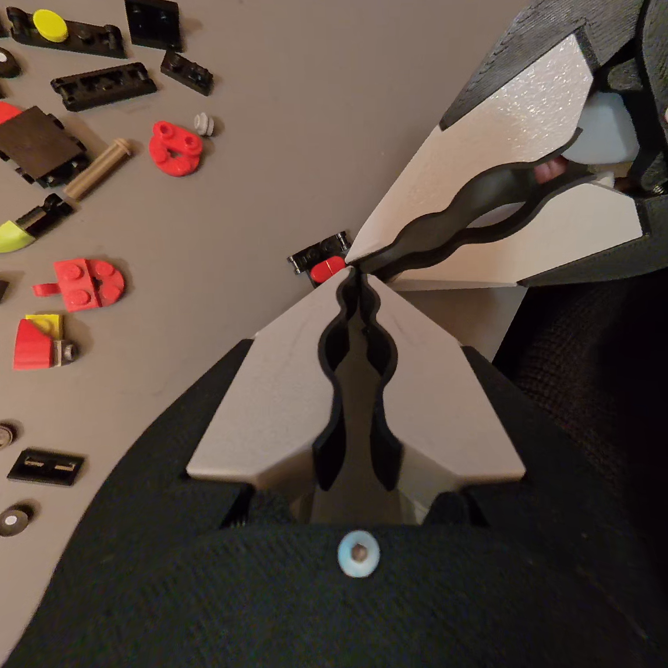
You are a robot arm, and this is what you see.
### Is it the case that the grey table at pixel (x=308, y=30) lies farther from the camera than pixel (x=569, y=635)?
yes

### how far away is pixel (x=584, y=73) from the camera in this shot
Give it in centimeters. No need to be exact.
about 9 cm

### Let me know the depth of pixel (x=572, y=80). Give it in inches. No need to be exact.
about 4 in

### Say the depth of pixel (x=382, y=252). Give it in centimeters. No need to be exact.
about 14 cm

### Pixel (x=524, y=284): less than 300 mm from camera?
yes

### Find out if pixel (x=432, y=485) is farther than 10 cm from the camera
no

